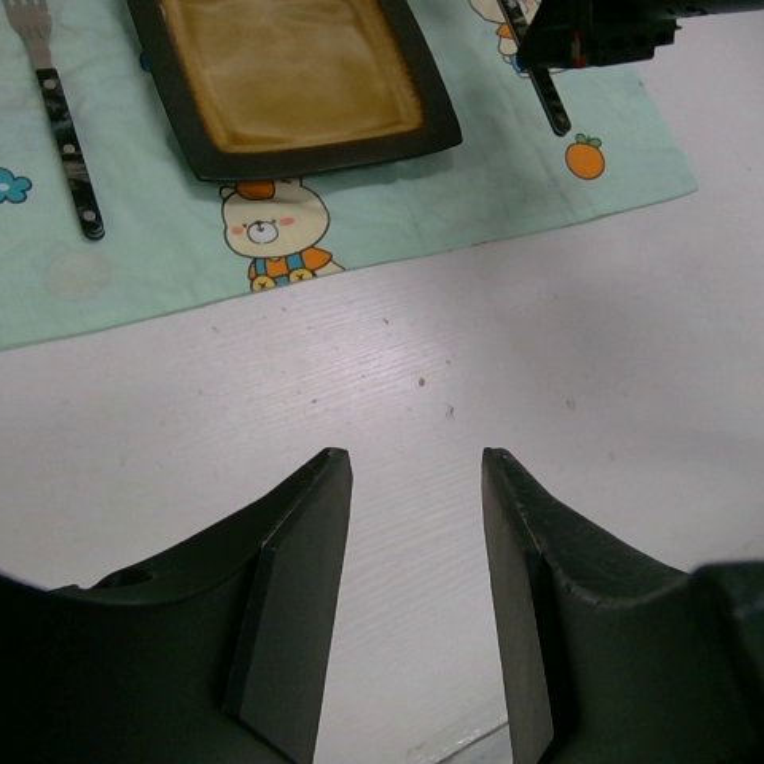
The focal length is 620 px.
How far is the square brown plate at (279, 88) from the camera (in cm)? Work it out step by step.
Real size ≈ 19.7 cm
Opposite edges: (158, 90), (444, 90)
Apparent size = 444 − 158 = 286 px
Depth = focal length × real size ÷ apparent size = 620 × 19.7 ÷ 286 = 42.7 cm
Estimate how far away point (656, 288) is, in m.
0.492
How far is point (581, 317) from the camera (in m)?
0.460
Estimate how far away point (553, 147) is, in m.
0.501
